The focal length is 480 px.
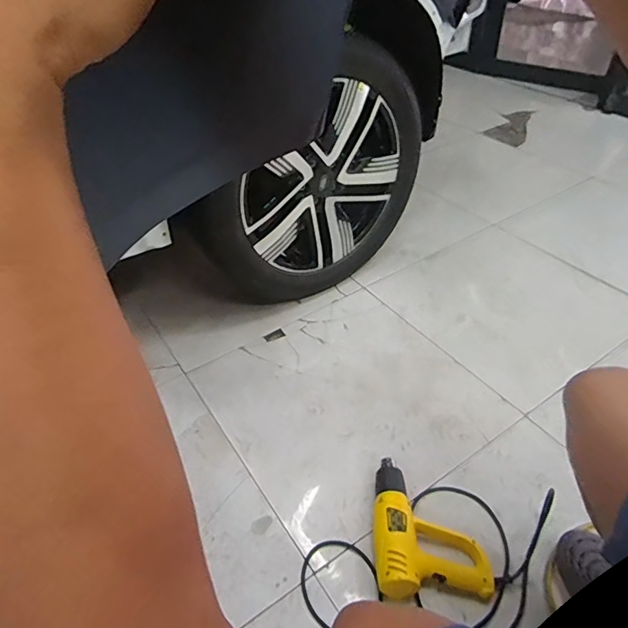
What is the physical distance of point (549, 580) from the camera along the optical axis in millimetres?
873

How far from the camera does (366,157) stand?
4.465ft

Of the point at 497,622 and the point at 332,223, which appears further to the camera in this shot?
the point at 332,223

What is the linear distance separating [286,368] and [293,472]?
1.000ft

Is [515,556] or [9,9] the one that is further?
[515,556]

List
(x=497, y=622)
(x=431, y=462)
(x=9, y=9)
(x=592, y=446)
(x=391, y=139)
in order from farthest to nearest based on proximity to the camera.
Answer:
(x=391, y=139) → (x=431, y=462) → (x=497, y=622) → (x=592, y=446) → (x=9, y=9)

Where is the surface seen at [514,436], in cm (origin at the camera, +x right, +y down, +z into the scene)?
(45.9, 28.0, 109.9)

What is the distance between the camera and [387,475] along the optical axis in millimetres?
980

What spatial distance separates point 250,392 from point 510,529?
0.66m

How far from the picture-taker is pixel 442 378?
4.057ft

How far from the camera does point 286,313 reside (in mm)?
1451

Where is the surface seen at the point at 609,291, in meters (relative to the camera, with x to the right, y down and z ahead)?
(0.904, -0.068, 1.473)

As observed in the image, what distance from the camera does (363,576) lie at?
0.89 m

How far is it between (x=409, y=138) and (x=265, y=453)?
3.151 feet

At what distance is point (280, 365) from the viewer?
1.29 m

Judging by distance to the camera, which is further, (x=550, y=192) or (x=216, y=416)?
(x=550, y=192)

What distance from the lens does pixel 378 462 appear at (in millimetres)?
1041

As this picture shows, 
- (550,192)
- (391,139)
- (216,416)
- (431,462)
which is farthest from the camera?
(550,192)

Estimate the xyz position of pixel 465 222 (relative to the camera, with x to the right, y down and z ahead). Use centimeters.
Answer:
(55.7, -33.7, 176.8)

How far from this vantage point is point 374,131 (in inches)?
52.46

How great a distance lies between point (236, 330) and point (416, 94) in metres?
0.85

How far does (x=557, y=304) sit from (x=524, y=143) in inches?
44.57

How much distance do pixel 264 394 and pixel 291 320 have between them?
28.2 centimetres
